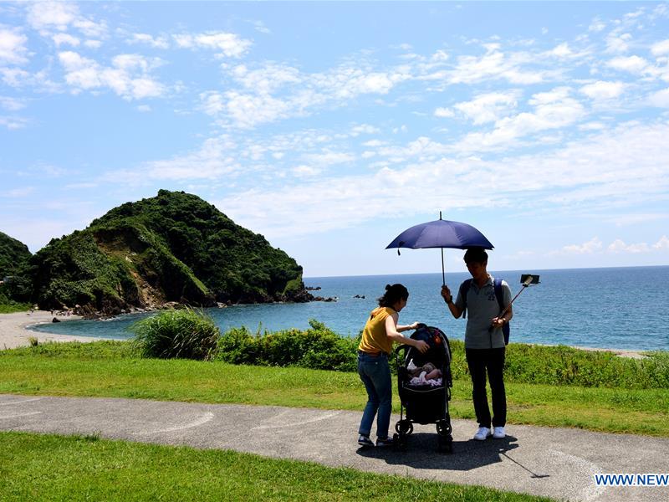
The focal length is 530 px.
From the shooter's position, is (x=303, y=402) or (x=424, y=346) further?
(x=303, y=402)

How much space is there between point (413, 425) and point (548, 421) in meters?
1.84

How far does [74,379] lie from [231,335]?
5.18m

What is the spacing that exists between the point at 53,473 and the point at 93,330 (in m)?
57.9

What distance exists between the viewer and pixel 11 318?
217 ft

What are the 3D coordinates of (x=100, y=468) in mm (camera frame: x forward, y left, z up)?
(5891, 2552, -2384)

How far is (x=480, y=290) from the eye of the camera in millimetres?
6448

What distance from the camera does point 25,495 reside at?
17.1 feet

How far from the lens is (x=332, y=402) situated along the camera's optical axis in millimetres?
9222

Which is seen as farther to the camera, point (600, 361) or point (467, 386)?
point (600, 361)

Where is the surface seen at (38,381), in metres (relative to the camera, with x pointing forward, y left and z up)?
(12.79, 6.99, -3.08)

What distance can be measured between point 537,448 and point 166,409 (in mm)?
6021

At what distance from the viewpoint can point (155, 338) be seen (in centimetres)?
1816

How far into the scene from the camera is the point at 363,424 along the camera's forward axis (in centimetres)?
629

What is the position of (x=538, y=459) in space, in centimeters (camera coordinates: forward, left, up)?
(569, -221, -226)

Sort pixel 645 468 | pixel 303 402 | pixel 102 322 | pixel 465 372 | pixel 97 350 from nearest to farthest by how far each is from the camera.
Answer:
pixel 645 468 → pixel 303 402 → pixel 465 372 → pixel 97 350 → pixel 102 322

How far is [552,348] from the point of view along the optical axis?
81.4 feet

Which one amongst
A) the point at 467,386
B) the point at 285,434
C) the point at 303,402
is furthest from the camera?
the point at 467,386

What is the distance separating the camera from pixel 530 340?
4683 cm

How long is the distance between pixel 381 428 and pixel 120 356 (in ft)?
47.2

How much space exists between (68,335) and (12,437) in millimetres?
43901

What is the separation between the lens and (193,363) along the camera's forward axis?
15.4m
